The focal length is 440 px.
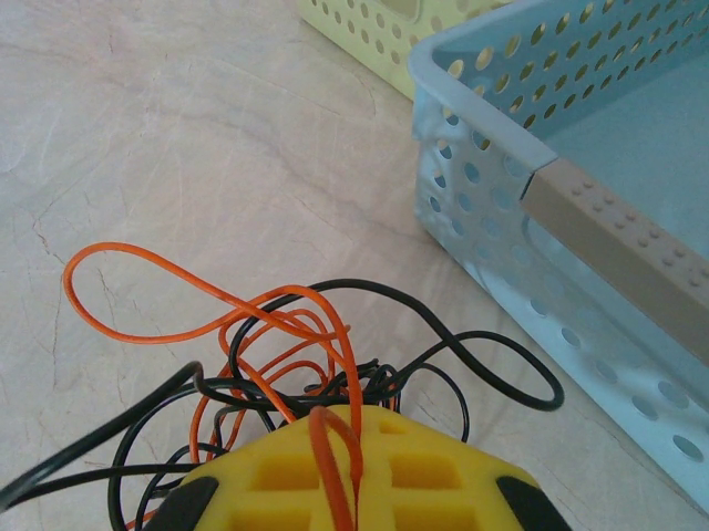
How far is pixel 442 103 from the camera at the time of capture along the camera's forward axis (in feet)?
0.424

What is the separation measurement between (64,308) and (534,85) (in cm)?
22.8

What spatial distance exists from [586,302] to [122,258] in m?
0.190

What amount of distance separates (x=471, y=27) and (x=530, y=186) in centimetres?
7.2

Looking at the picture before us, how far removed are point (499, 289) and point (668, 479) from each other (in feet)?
0.275

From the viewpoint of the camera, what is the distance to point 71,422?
15.8cm

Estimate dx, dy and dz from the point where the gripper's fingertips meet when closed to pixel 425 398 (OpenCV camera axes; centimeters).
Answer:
(2.7, 1.4, 6.9)

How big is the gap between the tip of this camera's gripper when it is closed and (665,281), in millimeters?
74

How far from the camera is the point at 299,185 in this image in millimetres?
225

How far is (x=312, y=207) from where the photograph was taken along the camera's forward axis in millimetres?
216

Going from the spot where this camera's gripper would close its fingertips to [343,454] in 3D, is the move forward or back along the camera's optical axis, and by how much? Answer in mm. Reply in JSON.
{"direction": "back", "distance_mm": 23}

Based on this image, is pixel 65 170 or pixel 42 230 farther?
pixel 65 170

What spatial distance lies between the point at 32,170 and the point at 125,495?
18.4 centimetres

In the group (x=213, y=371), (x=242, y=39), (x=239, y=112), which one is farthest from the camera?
(x=242, y=39)

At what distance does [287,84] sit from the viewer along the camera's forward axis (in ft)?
0.905

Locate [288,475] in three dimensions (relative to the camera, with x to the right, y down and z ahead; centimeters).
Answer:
(-1.0, 3.4, 7.1)

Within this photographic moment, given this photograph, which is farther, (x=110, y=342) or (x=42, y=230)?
(x=42, y=230)

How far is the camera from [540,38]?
0.173m

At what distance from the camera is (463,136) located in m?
0.142

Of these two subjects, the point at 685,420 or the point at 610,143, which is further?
the point at 610,143

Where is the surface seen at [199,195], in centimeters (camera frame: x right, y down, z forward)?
(-7.6, -3.7, 22.2)

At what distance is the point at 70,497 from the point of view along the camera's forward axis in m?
0.144

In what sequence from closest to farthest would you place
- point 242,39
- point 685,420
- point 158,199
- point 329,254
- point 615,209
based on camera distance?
point 615,209
point 685,420
point 329,254
point 158,199
point 242,39

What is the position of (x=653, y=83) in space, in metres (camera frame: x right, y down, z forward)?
(0.186, -0.113, 0.264)

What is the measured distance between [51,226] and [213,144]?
9.1 centimetres

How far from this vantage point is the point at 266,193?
22.3 cm

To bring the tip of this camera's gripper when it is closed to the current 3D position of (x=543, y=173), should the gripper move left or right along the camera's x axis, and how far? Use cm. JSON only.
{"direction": "right", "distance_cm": 4.8}
